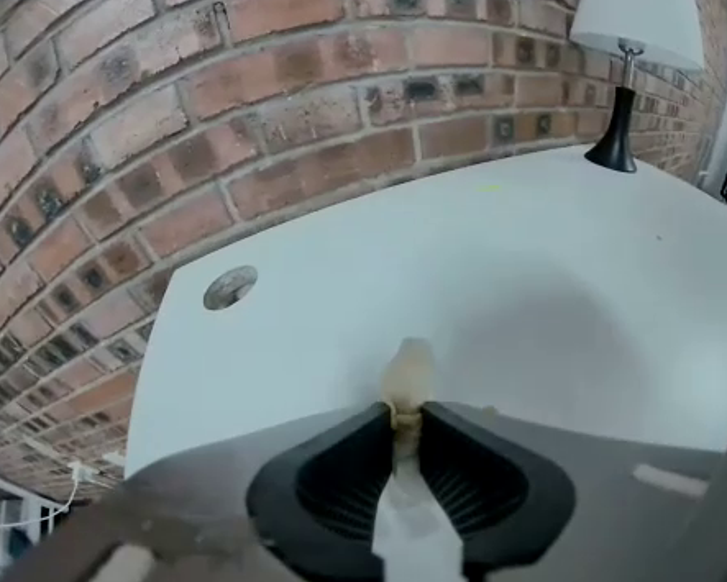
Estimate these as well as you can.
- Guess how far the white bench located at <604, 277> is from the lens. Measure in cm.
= 13.8
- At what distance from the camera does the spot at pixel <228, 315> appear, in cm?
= 20.1
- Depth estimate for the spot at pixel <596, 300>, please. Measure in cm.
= 12.8
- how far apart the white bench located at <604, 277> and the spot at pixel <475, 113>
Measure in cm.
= 28.1
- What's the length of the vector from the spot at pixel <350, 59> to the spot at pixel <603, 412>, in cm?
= 36.1
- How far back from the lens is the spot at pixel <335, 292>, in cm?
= 19.3
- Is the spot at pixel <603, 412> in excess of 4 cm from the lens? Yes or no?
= Yes.
